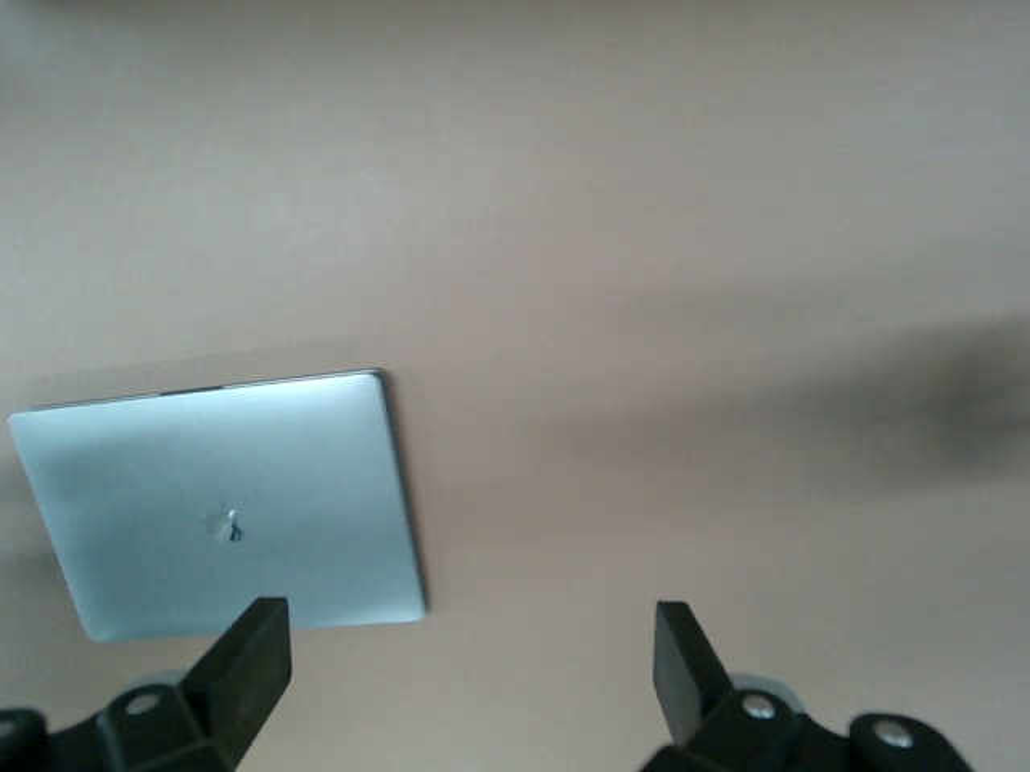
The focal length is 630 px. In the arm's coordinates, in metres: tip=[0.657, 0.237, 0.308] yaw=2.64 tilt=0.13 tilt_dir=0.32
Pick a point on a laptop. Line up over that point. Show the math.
Laptop: at (195, 502)
Going straight down, the gripper lands at: (536, 382)
Gap right in the image ≈ -0.275 m
Gap up in the image ≈ -0.100 m
Image right, in the arm's axes = (cos(yaw), sin(yaw)) = (cos(2.64), sin(2.64)) = (-0.877, 0.481)
Image up, in the arm's axes = (-sin(yaw), cos(yaw)) = (-0.481, -0.877)
Move = gap right × image right + gap up × image up = -0.275 × (-0.877, 0.481) + (-0.100) × (-0.481, -0.877) = (0.289, -0.045) m
New position = tip + move = (0.657, 0.237) + (0.289, -0.045) = (0.946, 0.192) m
Length of the move = √(0.289² + (-0.045)²) = 0.292 m
Lined up before moving (within 0.02 m)? 0.292 ≥ 0.02, so no
